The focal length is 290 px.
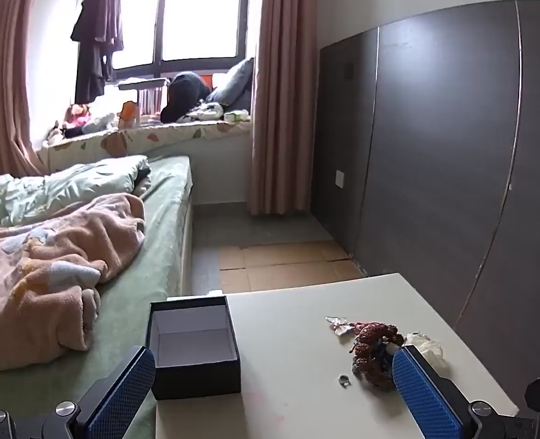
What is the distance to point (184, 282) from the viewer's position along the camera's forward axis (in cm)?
83.2

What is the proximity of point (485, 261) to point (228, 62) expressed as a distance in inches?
102.45

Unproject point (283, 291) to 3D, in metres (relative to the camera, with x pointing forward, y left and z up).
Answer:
(0.470, -0.023, -0.122)

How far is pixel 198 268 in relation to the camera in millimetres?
1346

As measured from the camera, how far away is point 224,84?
196.8cm

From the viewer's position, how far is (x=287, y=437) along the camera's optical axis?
0.226 meters

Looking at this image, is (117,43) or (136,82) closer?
(136,82)

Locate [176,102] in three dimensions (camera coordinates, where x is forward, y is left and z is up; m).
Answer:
(1.877, 0.671, 0.873)

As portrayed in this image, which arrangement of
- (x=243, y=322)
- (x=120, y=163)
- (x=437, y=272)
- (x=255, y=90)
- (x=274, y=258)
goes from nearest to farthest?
(x=243, y=322) < (x=437, y=272) < (x=120, y=163) < (x=274, y=258) < (x=255, y=90)

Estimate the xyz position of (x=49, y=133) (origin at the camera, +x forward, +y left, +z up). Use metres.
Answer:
(1.699, 1.729, 0.768)

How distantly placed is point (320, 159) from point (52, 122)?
2154mm

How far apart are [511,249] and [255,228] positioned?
1.435m

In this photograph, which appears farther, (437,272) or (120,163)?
(120,163)

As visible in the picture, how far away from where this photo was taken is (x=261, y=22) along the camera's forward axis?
1.397 meters

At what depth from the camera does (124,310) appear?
0.400m

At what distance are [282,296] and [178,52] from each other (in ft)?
8.814

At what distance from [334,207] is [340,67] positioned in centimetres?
83.3

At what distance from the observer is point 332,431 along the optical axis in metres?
0.231

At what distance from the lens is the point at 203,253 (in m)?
1.488

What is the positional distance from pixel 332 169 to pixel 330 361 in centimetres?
142.0

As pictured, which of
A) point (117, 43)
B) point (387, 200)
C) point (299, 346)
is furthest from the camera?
point (117, 43)

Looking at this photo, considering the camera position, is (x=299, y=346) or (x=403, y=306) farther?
(x=403, y=306)

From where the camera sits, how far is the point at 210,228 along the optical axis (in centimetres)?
176.0
